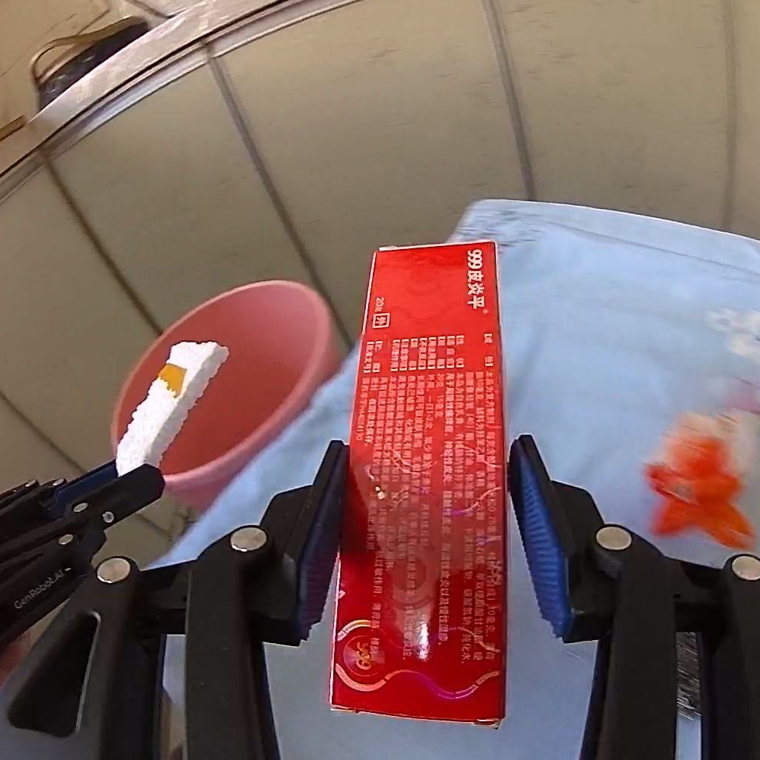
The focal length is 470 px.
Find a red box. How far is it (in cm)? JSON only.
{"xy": [421, 547], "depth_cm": 10.1}
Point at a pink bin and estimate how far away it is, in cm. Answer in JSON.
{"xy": [274, 327], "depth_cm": 45.3}
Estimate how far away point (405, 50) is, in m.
0.57
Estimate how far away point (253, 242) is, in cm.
76.0
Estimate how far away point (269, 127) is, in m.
0.63
